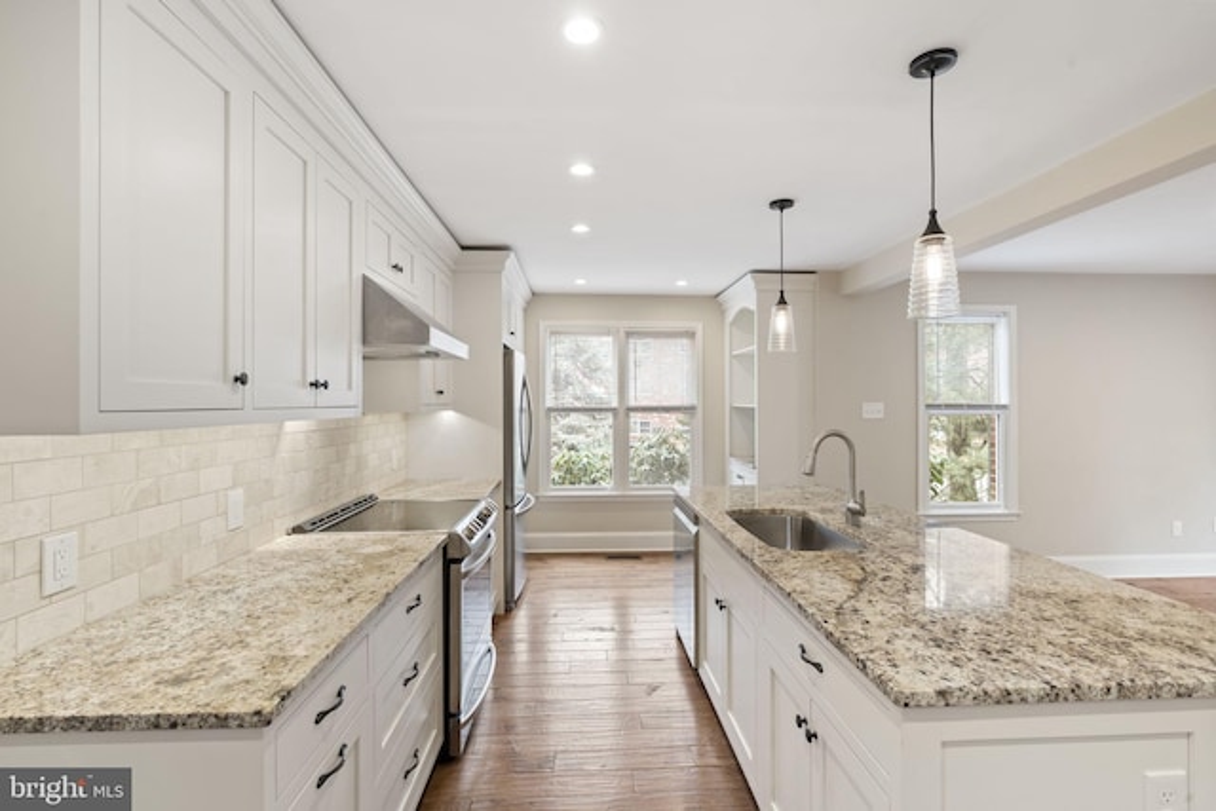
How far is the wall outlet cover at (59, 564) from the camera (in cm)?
124.3
